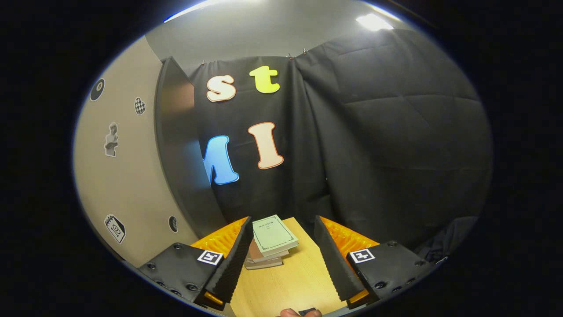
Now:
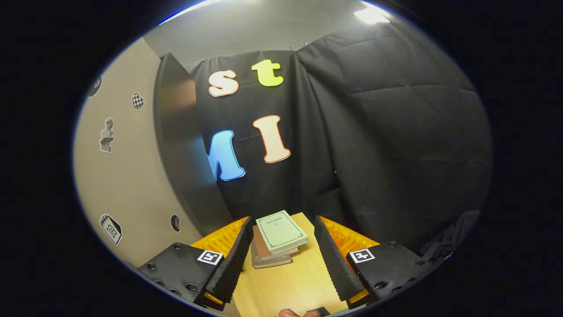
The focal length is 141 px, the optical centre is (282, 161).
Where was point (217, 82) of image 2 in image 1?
[216, 86]
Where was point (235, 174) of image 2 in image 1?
[230, 178]
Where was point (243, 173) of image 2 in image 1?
[236, 178]
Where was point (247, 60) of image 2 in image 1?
[245, 66]
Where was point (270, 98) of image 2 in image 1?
[266, 105]
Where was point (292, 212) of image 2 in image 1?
[283, 217]
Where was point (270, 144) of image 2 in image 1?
[264, 151]
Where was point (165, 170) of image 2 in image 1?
[164, 174]
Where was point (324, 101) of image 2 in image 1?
[318, 110]
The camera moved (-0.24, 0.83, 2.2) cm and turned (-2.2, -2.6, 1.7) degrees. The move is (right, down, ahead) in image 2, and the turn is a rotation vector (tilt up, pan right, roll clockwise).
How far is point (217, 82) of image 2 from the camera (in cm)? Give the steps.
Match in image 1: (216, 86)
Lens distortion: too large to triangulate
Estimated depth ≈ 62.8 cm
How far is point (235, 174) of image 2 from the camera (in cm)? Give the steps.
Match in image 1: (230, 178)
Lens distortion: small
Without the rotation = (230, 178) rotated by (2.2, 2.6, -1.7) degrees = (238, 174)
Disparity in x = 238 − 235 = 3 px, too small to triangulate
Estimated depth ≈ 72.4 cm
